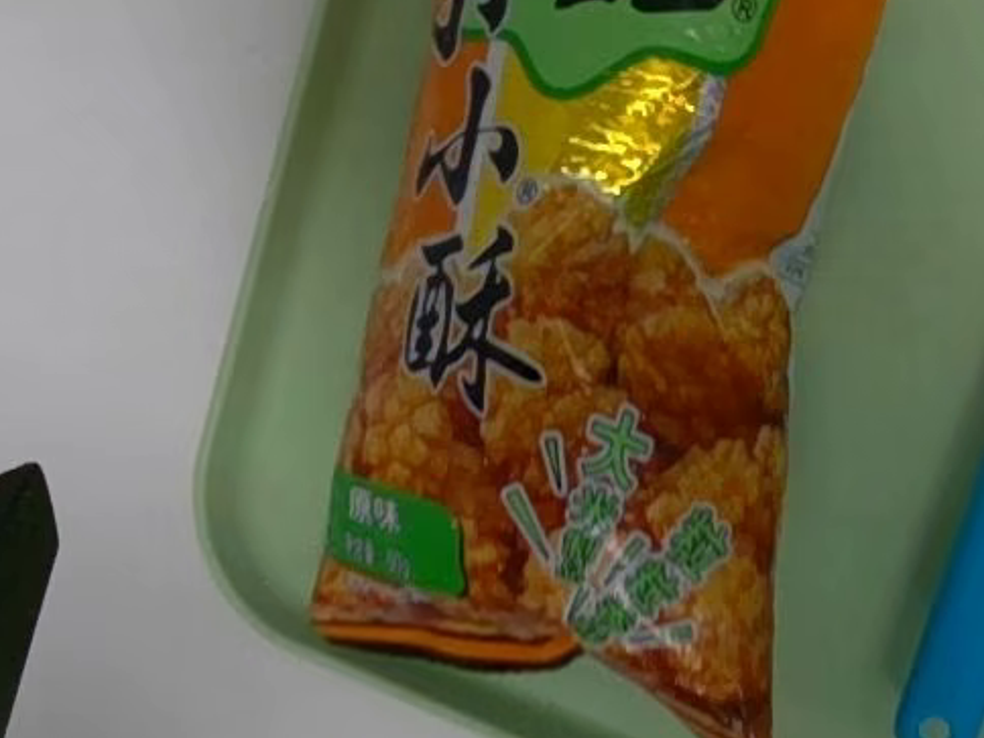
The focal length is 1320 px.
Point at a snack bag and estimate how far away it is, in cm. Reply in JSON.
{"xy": [586, 330], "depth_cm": 21.1}
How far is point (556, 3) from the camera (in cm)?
20.8
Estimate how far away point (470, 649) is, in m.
0.25
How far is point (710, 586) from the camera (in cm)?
21.7
